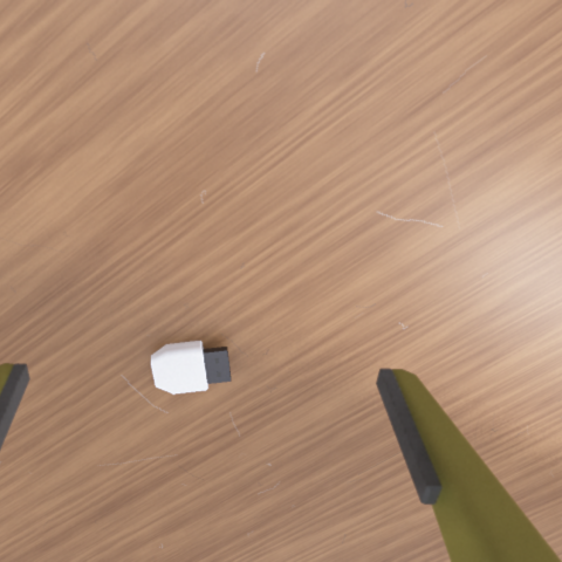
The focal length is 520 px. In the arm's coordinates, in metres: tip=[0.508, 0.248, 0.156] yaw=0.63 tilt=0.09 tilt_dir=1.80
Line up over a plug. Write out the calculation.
Plug: at (190, 367)
Where the gripper would land: (197, 216)
Offset right in the picture ≈ -0.002 m
Offset up in the picture ≈ -0.054 m
Picture right, in the arm's axes = (cos(yaw), sin(yaw)) = (cos(0.63), sin(0.63)) = (0.808, 0.589)
Picture up, in the arm's axes = (-sin(yaw), cos(yaw)) = (-0.589, 0.808)
Move = offset right × picture right + offset up × picture up = -0.002 × (0.808, 0.589) + (-0.054) × (-0.589, 0.808) = (0.030, -0.045) m
Goal = tip + move = (0.508, 0.248) + (0.030, -0.045) = (0.538, 0.203) m
Distance to move = √(0.030² + (-0.045)²) = 0.054 m
Lined up already (within 0.02 m)? 0.054 ≥ 0.02, so no
